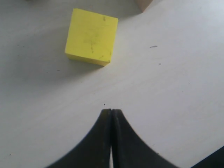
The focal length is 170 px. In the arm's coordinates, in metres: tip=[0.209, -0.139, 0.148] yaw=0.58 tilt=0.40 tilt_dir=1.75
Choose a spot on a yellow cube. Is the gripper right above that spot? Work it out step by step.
Yellow cube: pixel (92, 37)
Spot straight below the gripper: (95, 96)
Gap right in the image ~ -0.010 m
Gap up in the image ~ 0.083 m
Image right, in the arm's axes = (cos(yaw), sin(yaw)) = (cos(0.58), sin(0.58)) = (0.836, 0.548)
Image up, in the arm's axes = (-sin(yaw), cos(yaw)) = (-0.548, 0.836)
Move = gap right * image right + gap up * image up = -0.010 * (0.836, 0.548) + 0.083 * (-0.548, 0.836) = (-0.054, 0.064) m
Goal = tip + move = (0.209, -0.139) + (-0.054, 0.064) = (0.155, -0.075) m
Length of the move = sqrt((-0.054)**2 + 0.064**2) = 0.084 m
Lined up (within 0.02 m)? 0.084 >= 0.02, so no
